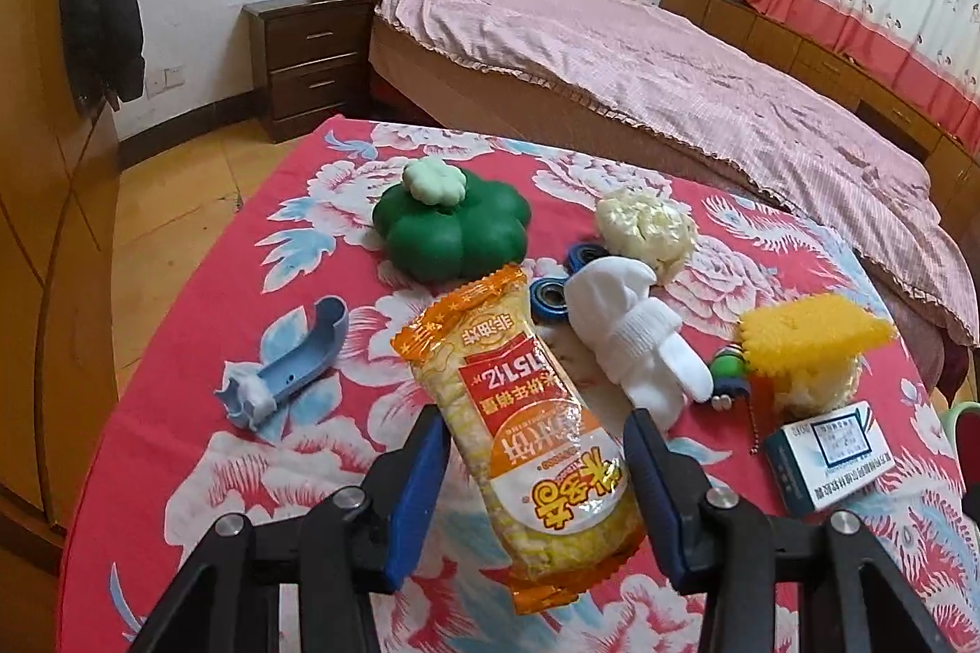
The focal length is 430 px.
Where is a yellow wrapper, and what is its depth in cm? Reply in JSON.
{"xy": [547, 469], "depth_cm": 10.0}
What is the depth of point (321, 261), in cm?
22.7
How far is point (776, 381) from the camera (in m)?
0.199
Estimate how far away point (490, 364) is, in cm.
11.6
